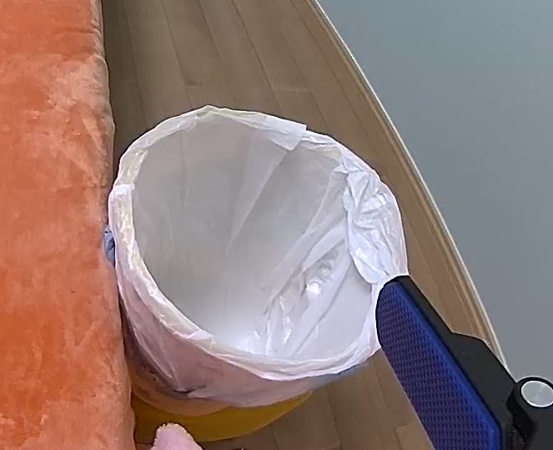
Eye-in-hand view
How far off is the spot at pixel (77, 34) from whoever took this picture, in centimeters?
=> 52.2 centimeters
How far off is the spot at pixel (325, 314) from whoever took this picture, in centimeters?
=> 49.9 centimeters
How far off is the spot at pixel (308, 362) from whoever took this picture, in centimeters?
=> 34.5 centimeters
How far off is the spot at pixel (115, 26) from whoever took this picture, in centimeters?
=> 128.1 centimeters
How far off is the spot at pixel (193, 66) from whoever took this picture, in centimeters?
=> 128.7 centimeters
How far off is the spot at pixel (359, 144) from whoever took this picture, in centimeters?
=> 131.8 centimeters
